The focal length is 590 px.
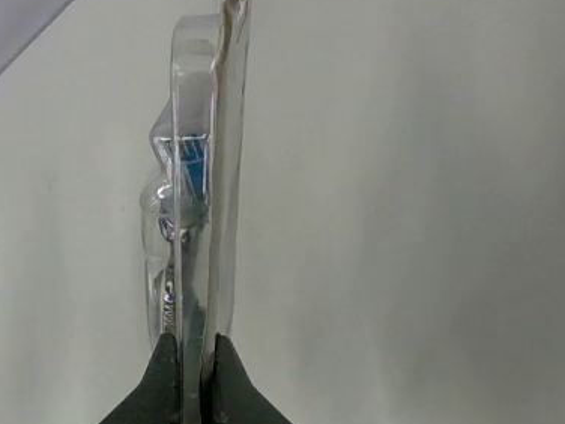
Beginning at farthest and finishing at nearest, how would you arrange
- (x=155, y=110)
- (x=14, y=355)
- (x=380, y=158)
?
(x=14, y=355) → (x=155, y=110) → (x=380, y=158)

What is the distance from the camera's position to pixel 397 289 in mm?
321

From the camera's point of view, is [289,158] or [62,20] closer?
[289,158]

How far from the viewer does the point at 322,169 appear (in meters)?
0.370

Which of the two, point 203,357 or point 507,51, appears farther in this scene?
point 507,51

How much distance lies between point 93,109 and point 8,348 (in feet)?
0.859

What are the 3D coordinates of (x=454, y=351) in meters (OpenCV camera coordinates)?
(0.084, 0.068, 0.294)

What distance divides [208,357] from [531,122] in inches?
9.17

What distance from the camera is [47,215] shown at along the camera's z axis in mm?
574

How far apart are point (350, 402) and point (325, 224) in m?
0.104

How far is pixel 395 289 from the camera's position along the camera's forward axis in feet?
1.054

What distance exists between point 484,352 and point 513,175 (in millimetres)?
86

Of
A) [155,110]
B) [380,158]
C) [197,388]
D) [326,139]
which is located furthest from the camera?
[155,110]

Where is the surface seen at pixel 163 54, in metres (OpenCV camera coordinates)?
(-0.103, -0.133, 0.506)

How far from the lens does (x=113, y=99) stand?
53.9 centimetres

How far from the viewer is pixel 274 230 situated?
0.383 metres

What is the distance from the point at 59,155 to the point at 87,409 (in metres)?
0.261

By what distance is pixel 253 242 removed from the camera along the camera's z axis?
0.392 m

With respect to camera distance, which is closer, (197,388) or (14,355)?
(197,388)

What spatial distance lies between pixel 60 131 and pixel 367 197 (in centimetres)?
37.6

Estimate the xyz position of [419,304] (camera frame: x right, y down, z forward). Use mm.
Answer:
(70, 48, 311)

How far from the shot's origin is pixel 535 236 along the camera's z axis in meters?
0.285

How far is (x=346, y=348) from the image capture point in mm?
330
